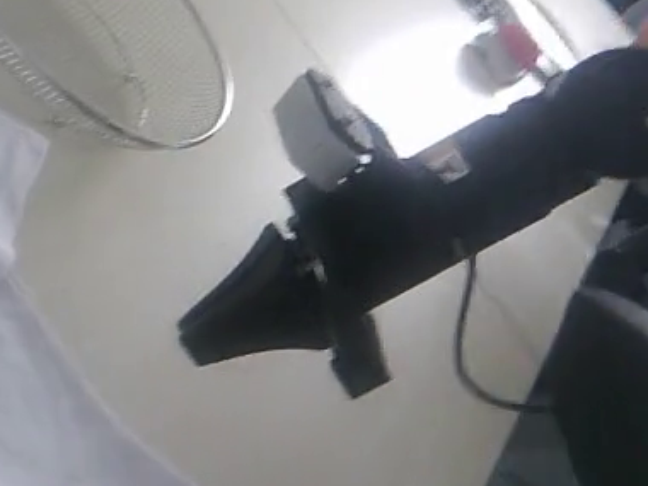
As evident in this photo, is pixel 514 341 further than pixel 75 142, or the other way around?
pixel 514 341

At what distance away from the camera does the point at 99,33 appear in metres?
0.703

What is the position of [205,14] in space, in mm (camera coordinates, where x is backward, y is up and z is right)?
(-844, 236, -122)

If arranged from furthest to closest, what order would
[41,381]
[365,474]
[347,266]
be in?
[365,474] > [41,381] > [347,266]

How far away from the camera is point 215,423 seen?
60.2 cm

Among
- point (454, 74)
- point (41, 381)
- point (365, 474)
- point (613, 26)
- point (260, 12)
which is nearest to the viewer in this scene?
point (41, 381)

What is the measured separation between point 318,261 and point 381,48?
0.763 m

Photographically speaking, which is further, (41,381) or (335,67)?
(335,67)

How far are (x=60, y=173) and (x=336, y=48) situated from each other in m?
0.492

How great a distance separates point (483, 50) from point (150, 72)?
2.444 feet

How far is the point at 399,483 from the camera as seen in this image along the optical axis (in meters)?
0.718

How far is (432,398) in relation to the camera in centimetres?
80.7

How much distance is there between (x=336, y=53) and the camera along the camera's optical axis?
99.8 cm

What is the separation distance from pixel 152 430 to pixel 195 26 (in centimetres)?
41.5

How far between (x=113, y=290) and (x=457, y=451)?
371mm

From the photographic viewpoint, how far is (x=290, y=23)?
3.142 ft

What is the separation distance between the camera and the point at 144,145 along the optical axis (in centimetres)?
67.1

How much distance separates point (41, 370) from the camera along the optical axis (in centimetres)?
50.7

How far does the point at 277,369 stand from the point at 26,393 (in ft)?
0.739

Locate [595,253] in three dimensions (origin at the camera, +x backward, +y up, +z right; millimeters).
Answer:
(-1314, -11, 402)

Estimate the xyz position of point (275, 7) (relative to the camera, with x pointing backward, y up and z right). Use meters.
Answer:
(-0.951, 0.272, -0.055)

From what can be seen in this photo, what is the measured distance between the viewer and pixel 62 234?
57.6cm

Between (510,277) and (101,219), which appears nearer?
(101,219)
